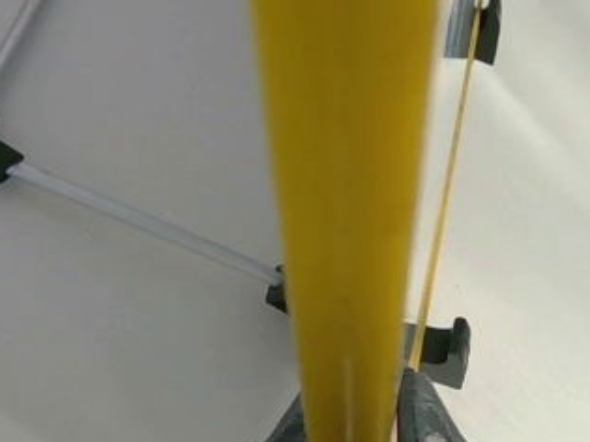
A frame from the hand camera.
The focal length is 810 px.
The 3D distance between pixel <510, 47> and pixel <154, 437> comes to 264 millimetres.
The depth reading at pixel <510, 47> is 393 millimetres.
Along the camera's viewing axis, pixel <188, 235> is 253 millimetres out.
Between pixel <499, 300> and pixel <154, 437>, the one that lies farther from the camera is pixel <499, 300>.
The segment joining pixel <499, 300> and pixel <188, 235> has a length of 137 millimetres.
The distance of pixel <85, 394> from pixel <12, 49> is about 103 millimetres.
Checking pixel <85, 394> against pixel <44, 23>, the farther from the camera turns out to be pixel <44, 23>.
